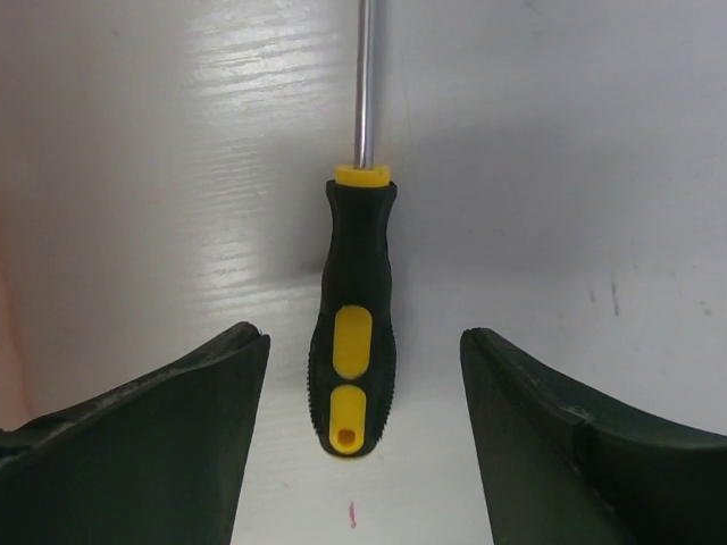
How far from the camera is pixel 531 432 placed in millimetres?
84

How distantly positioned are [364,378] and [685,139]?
13.0 cm

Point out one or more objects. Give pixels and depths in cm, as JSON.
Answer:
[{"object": "screwdriver", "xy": [357, 261], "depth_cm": 15.4}]

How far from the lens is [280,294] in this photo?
17.8 centimetres

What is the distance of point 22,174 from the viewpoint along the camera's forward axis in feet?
0.525

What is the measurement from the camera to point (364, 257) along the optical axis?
154 millimetres

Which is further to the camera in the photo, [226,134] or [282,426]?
[282,426]

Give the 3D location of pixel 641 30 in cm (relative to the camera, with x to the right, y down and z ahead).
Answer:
(8.2, -7.2, 14.2)

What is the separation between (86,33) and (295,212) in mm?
80

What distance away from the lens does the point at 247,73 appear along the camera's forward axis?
0.483 feet

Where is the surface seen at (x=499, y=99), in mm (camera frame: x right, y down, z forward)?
(42, -54, 150)

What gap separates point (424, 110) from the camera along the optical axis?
0.152m

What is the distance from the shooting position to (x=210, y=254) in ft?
0.563

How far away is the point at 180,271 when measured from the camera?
0.174 meters

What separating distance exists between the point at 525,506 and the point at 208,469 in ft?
0.196

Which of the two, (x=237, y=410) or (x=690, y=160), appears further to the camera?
(x=690, y=160)

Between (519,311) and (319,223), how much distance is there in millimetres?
81
